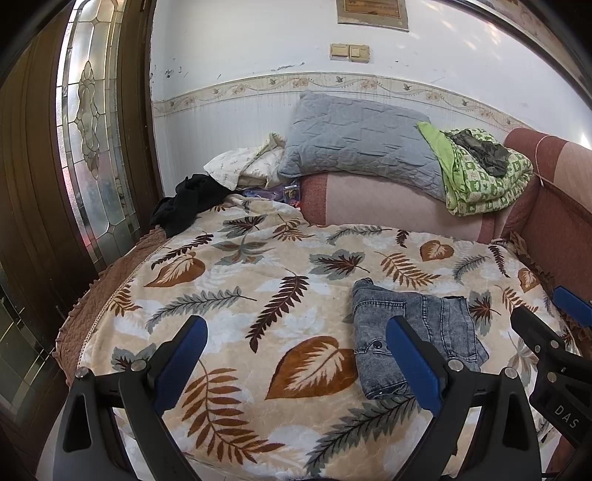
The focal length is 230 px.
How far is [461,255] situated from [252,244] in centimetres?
66.7

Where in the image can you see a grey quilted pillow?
(355, 137)

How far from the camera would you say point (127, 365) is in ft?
0.957

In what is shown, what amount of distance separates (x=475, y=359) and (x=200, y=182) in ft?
3.169

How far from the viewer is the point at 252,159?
78.8 cm

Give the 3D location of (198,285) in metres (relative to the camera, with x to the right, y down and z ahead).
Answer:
(-0.225, 0.071, 0.490)

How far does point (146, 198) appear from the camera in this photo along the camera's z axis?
103.8 centimetres

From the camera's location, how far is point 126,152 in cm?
82.2

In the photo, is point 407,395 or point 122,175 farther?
point 122,175

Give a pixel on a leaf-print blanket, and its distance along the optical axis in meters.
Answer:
(259,296), 0.469 meters

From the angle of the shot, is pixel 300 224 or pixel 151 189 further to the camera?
pixel 151 189

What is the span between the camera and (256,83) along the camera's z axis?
828 millimetres

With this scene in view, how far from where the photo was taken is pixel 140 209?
1.009 metres

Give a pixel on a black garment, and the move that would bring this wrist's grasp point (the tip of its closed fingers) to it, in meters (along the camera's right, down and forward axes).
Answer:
(185, 204), offset (-0.392, -0.217, 0.602)

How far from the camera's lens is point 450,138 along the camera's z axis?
2.064 ft

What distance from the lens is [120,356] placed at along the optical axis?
0.302 meters

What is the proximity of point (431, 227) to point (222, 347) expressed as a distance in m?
0.756

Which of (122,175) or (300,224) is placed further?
(122,175)

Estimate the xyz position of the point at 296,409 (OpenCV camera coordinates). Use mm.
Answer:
(3, 217, 265)

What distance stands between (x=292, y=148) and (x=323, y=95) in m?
0.317

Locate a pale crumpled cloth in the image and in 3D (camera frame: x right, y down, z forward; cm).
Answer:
(244,167), at (-18.5, -32.4, 77.8)
